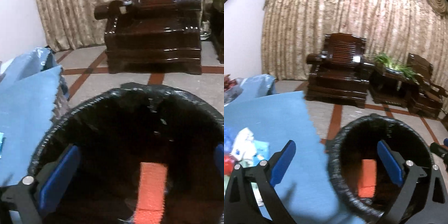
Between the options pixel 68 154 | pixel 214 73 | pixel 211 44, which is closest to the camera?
pixel 68 154

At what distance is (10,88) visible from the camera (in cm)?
61.8

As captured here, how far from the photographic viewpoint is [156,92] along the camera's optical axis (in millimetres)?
310

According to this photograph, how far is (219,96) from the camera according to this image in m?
0.929

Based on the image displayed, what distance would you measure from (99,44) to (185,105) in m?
2.243

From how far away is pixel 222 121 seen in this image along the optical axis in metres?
0.218

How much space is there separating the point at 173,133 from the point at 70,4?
2.386 metres

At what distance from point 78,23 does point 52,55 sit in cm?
129.4

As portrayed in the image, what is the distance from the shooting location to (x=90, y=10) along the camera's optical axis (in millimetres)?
1978

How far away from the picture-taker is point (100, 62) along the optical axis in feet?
5.875

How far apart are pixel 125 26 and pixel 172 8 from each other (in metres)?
0.528

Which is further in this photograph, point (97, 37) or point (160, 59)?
point (97, 37)

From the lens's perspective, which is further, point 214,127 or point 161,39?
point 161,39

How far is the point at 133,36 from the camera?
119.5cm

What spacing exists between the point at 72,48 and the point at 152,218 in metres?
2.546

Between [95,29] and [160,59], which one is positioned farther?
[95,29]

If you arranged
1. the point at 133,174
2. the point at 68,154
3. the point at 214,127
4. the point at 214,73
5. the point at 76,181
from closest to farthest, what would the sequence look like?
the point at 68,154 → the point at 214,127 → the point at 76,181 → the point at 133,174 → the point at 214,73

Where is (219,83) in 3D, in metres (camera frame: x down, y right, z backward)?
(-0.191, 0.761, -1.015)

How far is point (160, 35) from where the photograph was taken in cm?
110.6

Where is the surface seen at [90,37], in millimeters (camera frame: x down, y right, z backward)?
(-1050, -345, -2268)

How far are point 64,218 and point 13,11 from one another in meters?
2.594

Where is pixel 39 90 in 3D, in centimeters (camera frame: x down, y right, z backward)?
(-6.6, -24.6, -53.0)

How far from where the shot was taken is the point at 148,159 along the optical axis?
40.9 centimetres
